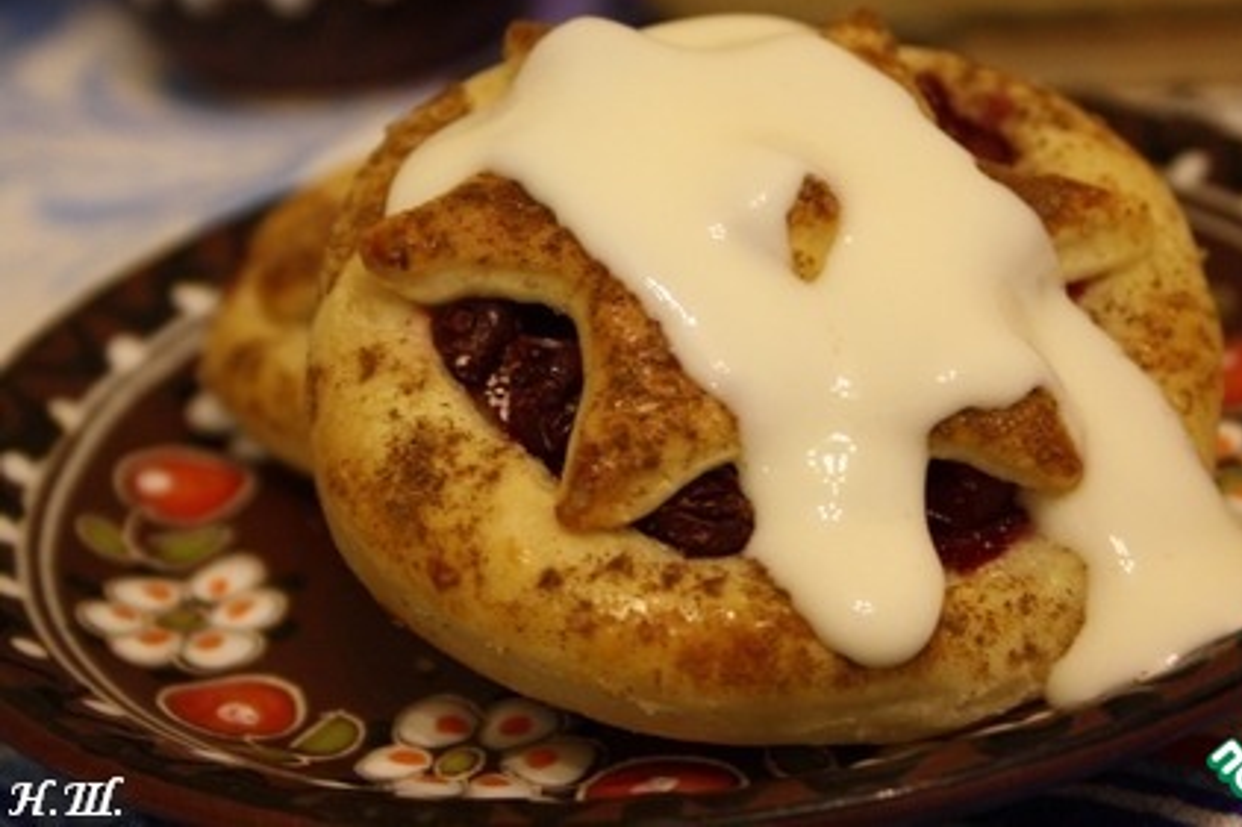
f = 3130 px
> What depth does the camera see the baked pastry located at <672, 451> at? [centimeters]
34.5 centimeters
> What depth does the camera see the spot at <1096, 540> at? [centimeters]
35.6 centimeters
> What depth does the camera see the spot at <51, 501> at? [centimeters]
41.7 centimeters
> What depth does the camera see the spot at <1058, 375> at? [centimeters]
36.2 centimeters
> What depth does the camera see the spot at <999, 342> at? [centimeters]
35.5 centimeters
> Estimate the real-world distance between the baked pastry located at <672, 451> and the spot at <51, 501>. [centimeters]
11.1 centimeters
